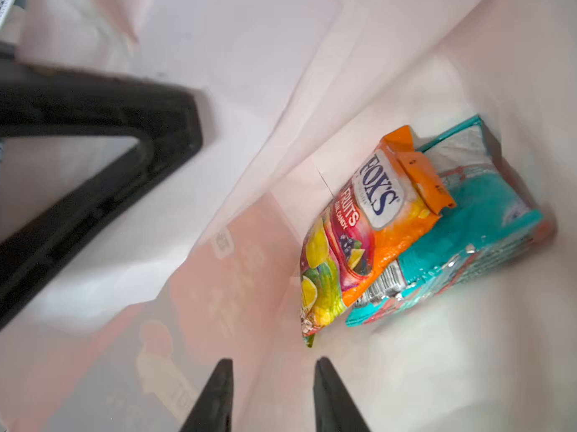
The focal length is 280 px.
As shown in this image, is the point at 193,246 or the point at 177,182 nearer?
the point at 177,182

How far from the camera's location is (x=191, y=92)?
0.065 meters

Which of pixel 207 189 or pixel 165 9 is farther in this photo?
pixel 207 189

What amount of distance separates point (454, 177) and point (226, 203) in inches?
5.69

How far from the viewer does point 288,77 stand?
0.073 m

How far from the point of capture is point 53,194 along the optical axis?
0.062m

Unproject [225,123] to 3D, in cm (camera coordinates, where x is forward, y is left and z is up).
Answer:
(7.3, 1.7, 2.3)

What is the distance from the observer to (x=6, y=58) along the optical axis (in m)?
0.048

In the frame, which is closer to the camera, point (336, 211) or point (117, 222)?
point (117, 222)

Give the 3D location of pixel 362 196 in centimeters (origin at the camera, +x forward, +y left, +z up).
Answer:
(19.4, -4.9, 1.2)

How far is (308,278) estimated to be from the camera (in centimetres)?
22.8

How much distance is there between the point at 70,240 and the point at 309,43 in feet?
0.242

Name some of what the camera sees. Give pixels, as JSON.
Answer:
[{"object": "teal packet", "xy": [480, 224]}]

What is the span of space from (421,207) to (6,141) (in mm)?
172

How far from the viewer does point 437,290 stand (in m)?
0.173

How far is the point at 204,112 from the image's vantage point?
0.069 metres

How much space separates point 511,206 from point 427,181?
0.041 m

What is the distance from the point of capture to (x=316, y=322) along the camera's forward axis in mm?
215
